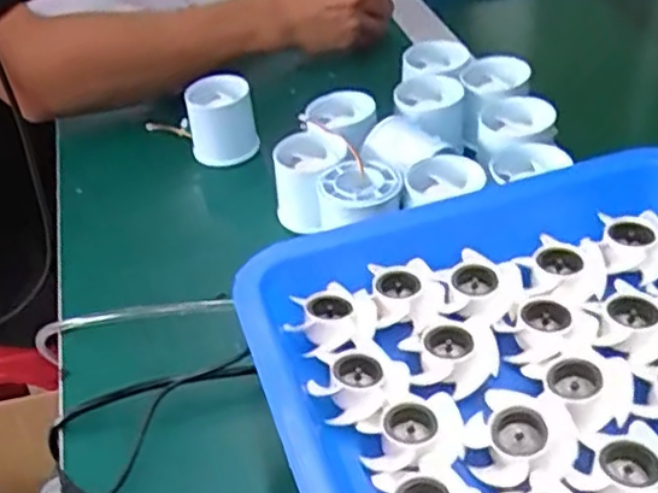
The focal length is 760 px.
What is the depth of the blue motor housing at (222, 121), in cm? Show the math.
Edge pixels: (213, 75), (231, 166)
Real span ≈ 7.6 cm
Span in pixels = √((231 − 213)² + (166 − 75)²) = 93 px
Depth = focal length × real span / span in pixels = 760 × 7.6 / 93 = 62.1 cm
